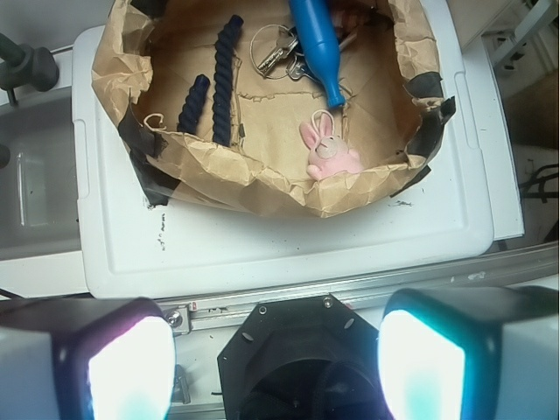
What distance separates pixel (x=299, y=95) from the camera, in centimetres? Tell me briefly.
In this image, the depth of pixel (x=299, y=95) is roughly 28.8 cm.
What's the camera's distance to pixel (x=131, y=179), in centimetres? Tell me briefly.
Pixel (x=131, y=179) lies at roughly 29.7 cm from the camera.
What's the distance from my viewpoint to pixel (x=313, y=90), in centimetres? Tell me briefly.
In camera coordinates, pixel (x=313, y=90) has a depth of 28.8 cm.
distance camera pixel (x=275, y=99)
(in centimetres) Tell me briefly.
Relative to the camera, pixel (x=275, y=99) sits at a depth of 28.8 cm.
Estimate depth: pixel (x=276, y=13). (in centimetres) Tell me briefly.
In camera coordinates, pixel (x=276, y=13) has a depth of 29.1 cm.
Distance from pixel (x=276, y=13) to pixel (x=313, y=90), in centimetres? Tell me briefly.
A string stretched from pixel (x=313, y=90) to pixel (x=276, y=13) would measure 9.3 cm.
